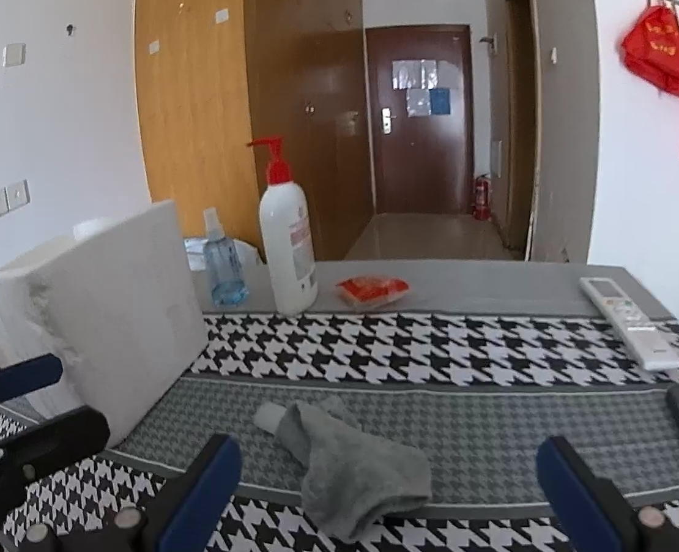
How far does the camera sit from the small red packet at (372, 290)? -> 413 mm or so.
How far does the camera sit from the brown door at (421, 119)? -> 3528 mm or so.
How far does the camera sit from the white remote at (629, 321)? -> 296 mm or so.
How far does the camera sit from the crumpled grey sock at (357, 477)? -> 182 mm or so.
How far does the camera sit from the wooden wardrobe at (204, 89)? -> 1372 mm or so.
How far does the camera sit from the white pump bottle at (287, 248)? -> 401 mm or so.
